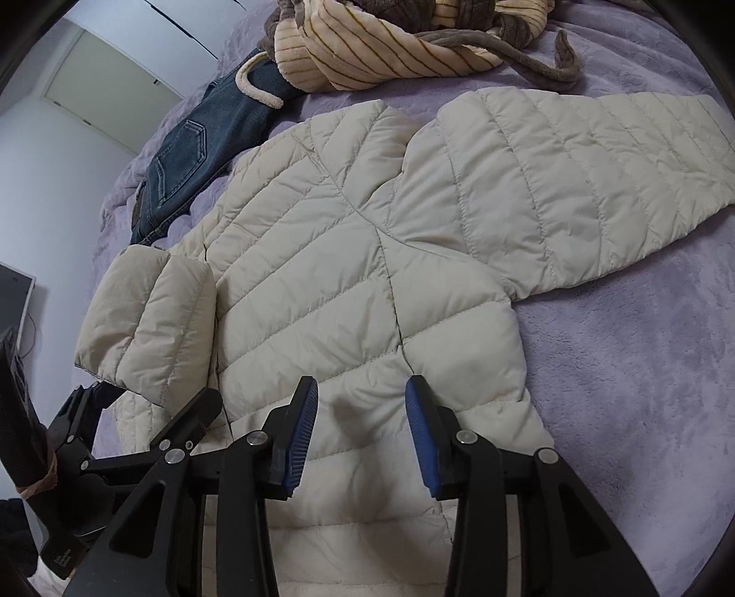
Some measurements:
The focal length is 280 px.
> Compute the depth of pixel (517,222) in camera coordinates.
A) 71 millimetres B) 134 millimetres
B) 134 millimetres
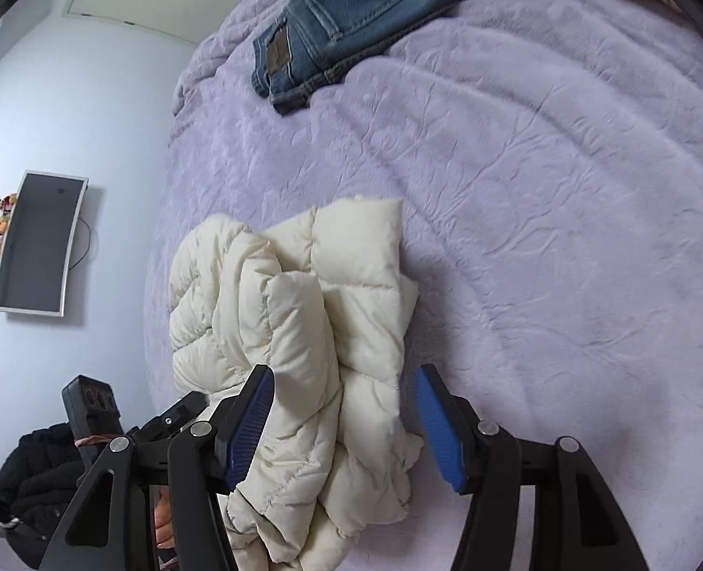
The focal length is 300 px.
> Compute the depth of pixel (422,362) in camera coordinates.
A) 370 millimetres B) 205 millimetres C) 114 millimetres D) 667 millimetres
B) 205 millimetres
